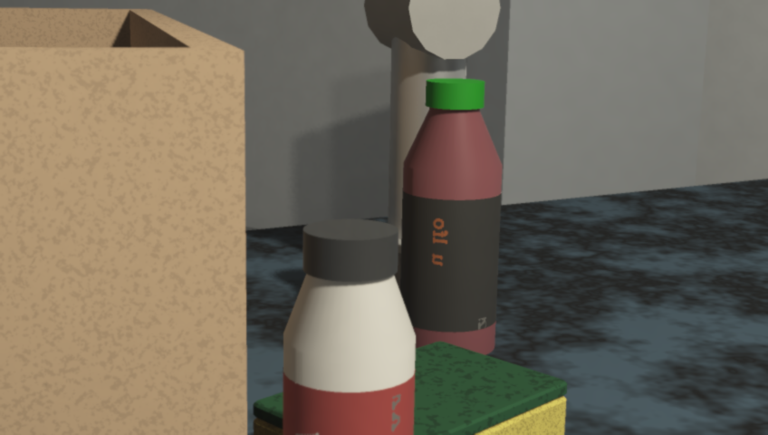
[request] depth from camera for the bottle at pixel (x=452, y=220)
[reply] Maybe 54.9 centimetres.
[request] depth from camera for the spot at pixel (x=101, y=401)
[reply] Maybe 32.3 centimetres.
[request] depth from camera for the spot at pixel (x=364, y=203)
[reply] Maybe 348.1 centimetres.
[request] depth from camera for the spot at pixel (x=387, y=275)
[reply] Maybe 33.8 centimetres.
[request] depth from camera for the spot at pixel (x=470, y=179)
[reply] Maybe 54.5 centimetres.
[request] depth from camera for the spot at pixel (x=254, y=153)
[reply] Maybe 368.9 centimetres.
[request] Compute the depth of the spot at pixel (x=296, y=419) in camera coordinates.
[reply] Around 34.2 centimetres.
